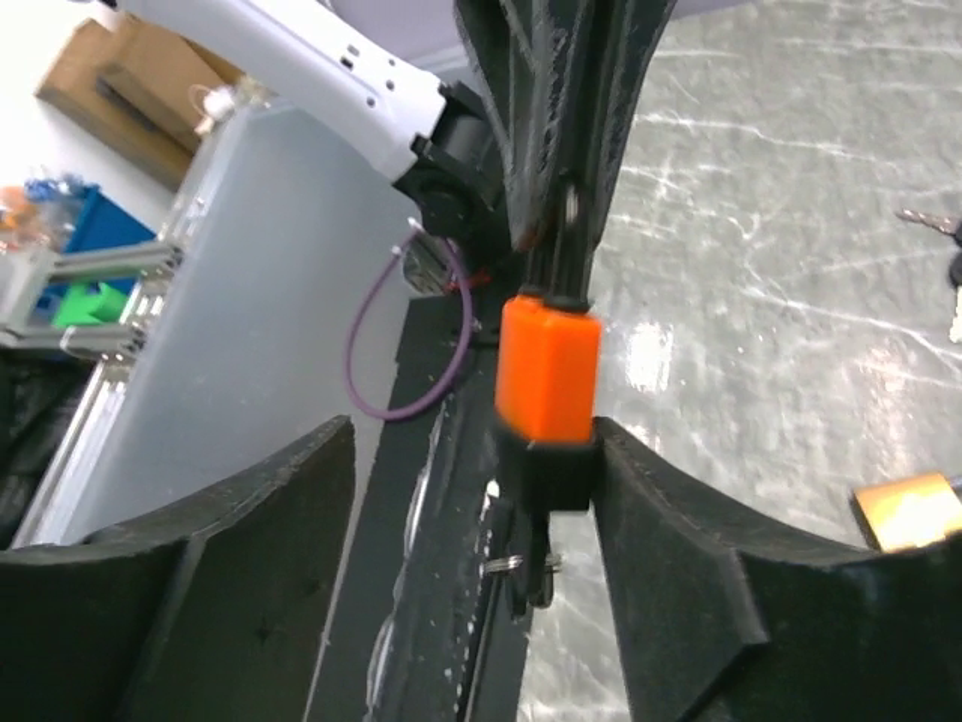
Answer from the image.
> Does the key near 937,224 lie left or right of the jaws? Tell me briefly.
Right, I think.
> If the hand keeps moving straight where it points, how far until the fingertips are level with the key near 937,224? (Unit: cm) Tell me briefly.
23.4cm from the fingertips.
